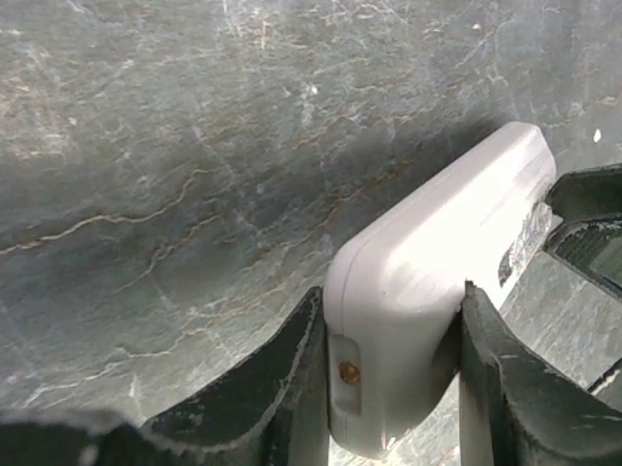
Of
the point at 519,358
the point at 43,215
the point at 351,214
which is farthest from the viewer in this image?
the point at 351,214

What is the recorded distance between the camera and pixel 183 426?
0.250 ft

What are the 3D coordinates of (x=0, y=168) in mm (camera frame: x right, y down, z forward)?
(-53, -11, 114)

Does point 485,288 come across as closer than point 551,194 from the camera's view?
Yes

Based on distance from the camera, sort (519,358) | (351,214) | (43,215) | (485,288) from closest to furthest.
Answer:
1. (519,358)
2. (43,215)
3. (485,288)
4. (351,214)

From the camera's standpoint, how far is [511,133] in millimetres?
193

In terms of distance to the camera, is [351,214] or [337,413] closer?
[337,413]

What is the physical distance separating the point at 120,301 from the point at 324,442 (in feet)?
0.17

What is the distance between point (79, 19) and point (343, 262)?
65 millimetres

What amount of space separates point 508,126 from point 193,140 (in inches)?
4.44

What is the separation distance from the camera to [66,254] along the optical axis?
12.6cm

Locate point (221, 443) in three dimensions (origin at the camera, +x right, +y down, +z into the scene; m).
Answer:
(-0.009, 0.022, 0.067)

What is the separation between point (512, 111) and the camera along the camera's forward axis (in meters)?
0.21

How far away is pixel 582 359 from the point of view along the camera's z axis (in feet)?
1.05

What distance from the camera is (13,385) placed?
0.12m

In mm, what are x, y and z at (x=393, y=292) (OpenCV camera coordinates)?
(16, 11, 115)

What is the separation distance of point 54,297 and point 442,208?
8.1 cm

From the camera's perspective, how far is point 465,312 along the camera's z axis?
0.413 ft

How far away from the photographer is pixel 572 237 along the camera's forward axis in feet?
0.54

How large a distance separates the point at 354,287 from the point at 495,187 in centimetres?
6.3

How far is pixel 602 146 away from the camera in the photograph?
0.27 m

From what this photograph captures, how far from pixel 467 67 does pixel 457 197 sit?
2.68 inches
